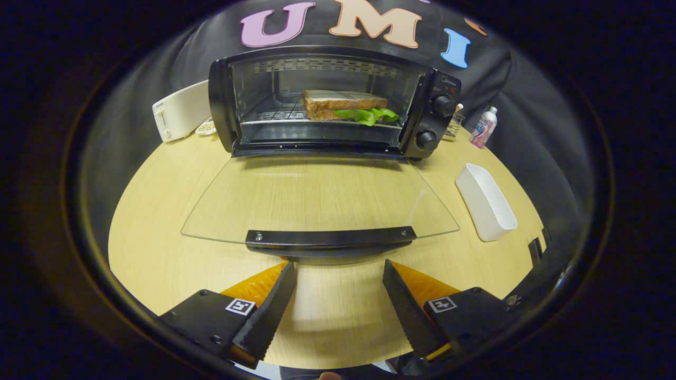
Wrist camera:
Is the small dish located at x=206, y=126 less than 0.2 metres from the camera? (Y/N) N
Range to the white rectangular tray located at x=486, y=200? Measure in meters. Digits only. 0.195
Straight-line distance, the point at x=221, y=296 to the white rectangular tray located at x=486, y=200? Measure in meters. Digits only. 0.322
